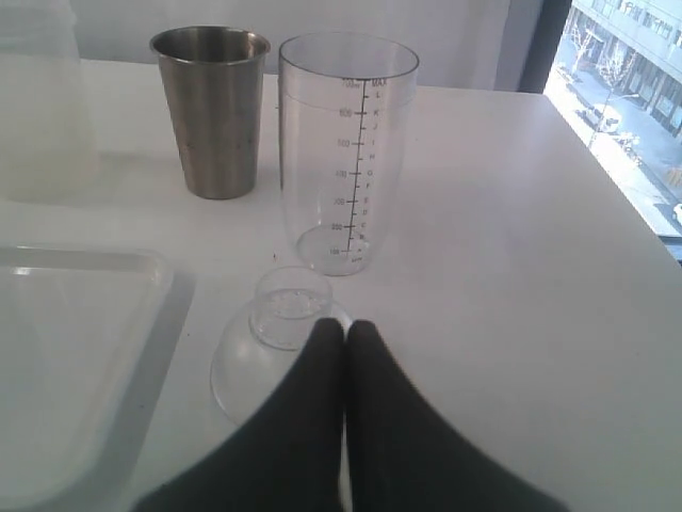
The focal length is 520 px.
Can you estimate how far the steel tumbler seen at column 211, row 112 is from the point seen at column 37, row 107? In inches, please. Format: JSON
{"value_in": 5.3}
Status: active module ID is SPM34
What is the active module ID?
SPM34
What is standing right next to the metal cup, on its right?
A clear measuring cup
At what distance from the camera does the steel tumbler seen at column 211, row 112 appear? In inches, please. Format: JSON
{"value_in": 16.1}
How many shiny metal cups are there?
One
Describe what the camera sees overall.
Several containers stand on a pale tabletop, including a shiny metal cup, a clear measuring cup with dark markings and a clear dome-like piece with a raised top. Part of a light-coloured tray is on the left, and a dark gripper reaches in from the bottom. A building and a bright outdoor area are visible at the top right.
